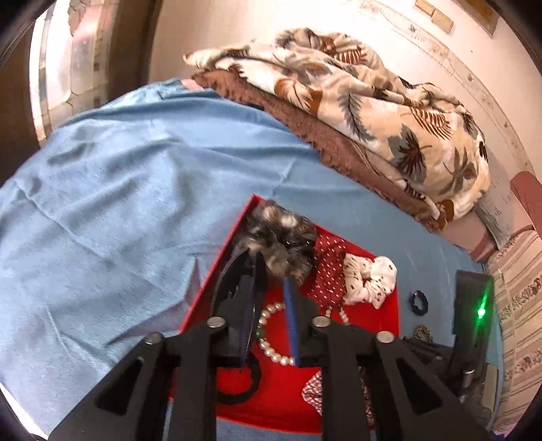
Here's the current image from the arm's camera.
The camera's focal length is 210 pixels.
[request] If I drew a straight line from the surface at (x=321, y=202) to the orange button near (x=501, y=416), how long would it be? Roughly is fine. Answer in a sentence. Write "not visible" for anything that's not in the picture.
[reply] not visible
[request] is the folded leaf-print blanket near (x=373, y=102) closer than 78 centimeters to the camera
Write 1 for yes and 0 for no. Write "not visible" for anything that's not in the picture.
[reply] 1
